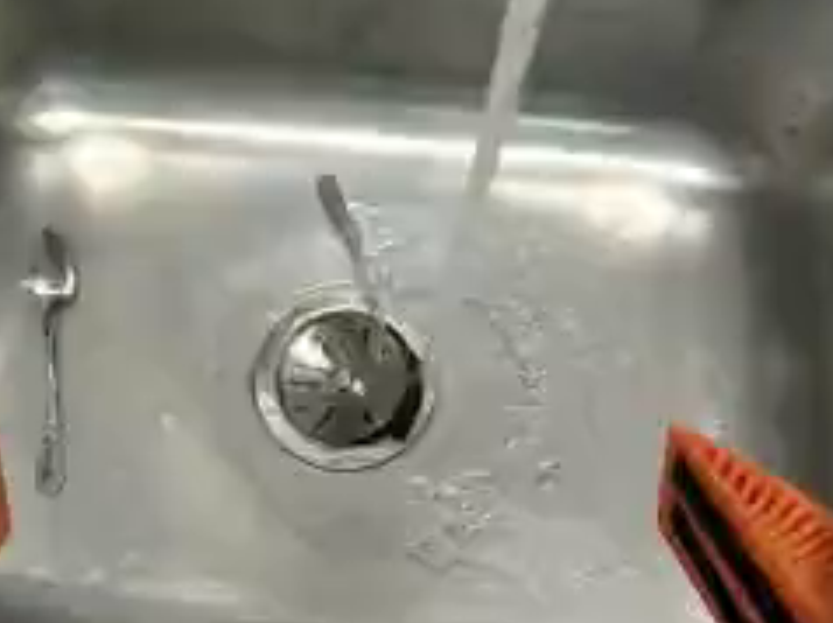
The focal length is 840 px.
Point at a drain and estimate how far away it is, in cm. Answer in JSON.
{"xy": [344, 397], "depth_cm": 51.5}
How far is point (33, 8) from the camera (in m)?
0.496
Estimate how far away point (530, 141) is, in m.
0.538
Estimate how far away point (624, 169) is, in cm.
53.5
